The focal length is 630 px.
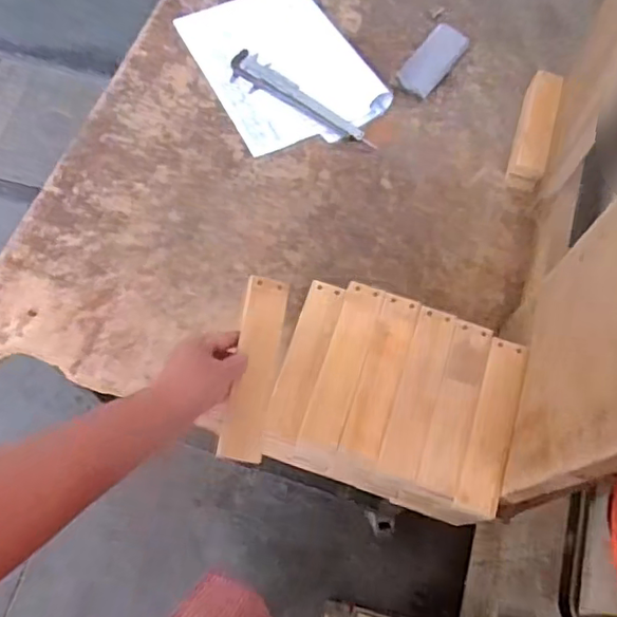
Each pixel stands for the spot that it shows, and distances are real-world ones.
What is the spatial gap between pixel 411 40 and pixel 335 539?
96.6 cm

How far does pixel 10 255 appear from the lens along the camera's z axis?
84.3 centimetres

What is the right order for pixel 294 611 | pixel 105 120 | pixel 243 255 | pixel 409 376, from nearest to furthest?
pixel 409 376, pixel 243 255, pixel 105 120, pixel 294 611

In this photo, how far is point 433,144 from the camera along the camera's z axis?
37.45 inches

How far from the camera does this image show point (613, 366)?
0.452 metres

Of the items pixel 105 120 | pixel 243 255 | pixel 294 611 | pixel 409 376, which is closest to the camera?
pixel 409 376

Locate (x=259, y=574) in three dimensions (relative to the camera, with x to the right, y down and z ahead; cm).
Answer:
(-10.3, 55.8, 132.1)

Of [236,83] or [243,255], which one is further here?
[236,83]

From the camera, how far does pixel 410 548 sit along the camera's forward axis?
1.275m

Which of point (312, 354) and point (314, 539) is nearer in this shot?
point (312, 354)

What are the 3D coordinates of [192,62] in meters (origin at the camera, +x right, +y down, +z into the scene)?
(-0.184, -0.391, 1.001)

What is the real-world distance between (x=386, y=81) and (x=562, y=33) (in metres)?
0.318

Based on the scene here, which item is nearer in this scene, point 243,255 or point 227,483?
point 243,255

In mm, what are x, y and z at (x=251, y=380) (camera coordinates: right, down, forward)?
(-54, 69, 603)

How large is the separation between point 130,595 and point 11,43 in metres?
1.634

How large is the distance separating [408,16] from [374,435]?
2.434 feet

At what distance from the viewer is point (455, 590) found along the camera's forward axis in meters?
1.243

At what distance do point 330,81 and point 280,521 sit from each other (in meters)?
0.891

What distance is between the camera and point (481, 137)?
94.9 centimetres

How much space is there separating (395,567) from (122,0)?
1.825m

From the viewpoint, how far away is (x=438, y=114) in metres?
0.969

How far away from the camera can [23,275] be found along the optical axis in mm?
835

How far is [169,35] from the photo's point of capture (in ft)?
3.343
